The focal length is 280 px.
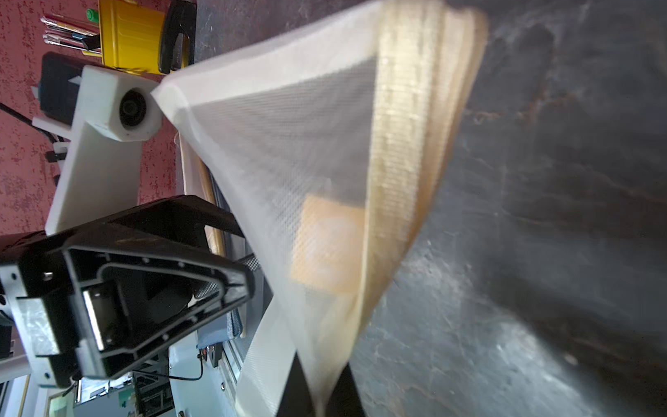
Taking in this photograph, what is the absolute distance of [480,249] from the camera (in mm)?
110

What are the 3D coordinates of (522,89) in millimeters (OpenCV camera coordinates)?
(62, -37, 94)

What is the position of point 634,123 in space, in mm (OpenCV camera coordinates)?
(78, -21, 77)

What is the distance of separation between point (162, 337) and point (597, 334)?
0.168 meters

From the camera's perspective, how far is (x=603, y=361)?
88 mm

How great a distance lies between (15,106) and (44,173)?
118 millimetres

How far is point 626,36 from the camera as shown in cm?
7.6

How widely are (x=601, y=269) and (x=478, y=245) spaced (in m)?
0.033

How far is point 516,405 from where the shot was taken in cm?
10.7

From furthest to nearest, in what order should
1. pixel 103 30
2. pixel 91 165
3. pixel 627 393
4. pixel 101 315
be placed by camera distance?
pixel 103 30
pixel 91 165
pixel 101 315
pixel 627 393

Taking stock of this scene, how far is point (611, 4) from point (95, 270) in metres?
0.201

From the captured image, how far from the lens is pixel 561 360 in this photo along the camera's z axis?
0.096m

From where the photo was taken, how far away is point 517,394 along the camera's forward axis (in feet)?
0.350

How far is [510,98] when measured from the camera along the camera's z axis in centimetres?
9.7

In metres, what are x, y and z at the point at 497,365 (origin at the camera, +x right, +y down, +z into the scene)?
(0.060, 0.053, 0.110)

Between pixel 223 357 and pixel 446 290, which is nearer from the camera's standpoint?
pixel 446 290

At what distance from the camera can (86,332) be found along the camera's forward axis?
0.121 meters

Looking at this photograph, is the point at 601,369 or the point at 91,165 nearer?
the point at 601,369

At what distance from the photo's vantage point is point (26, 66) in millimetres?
417

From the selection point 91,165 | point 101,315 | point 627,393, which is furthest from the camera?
point 91,165

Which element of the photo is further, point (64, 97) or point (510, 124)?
point (64, 97)

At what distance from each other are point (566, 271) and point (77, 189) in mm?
223

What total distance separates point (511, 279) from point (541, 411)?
40mm
